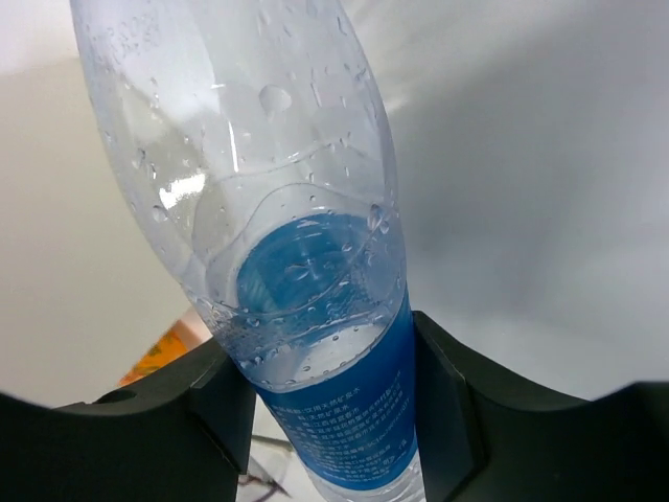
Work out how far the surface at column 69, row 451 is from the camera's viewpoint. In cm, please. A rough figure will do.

I'd say 5 cm.

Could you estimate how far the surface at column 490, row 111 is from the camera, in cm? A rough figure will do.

It's 13 cm away.

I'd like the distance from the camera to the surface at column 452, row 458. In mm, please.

Roughly 88 mm.

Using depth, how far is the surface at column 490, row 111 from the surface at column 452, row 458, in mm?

~100 mm

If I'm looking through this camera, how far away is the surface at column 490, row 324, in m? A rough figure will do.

0.18 m, roughly.

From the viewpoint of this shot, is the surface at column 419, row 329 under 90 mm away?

No.

